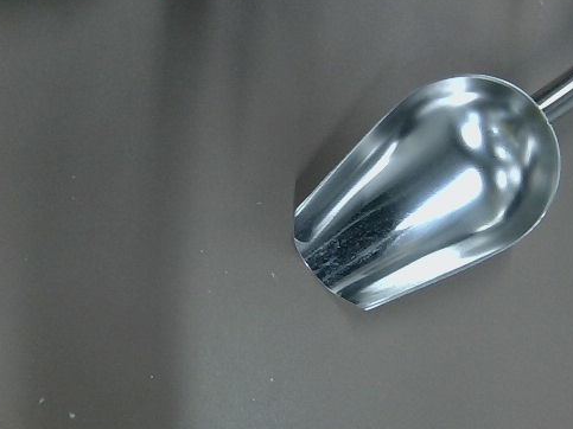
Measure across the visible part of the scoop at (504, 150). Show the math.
Actual span ≈ 8.5 cm
Opposite edges: (468, 76), (538, 221)
Apparent span = √((538 − 468)² + (221 − 76)²) = 161 px
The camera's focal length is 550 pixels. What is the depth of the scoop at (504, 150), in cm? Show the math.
Distance = focal length × actual span / apparent span = 550 × 8.5 / 161 = 29.0 cm
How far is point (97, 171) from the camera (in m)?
0.310
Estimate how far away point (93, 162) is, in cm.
31.0
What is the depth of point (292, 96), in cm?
31.4
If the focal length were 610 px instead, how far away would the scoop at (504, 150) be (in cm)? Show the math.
Distance = focal length × actual span / apparent span = 610 × 8.5 / 161 = 32.2 cm
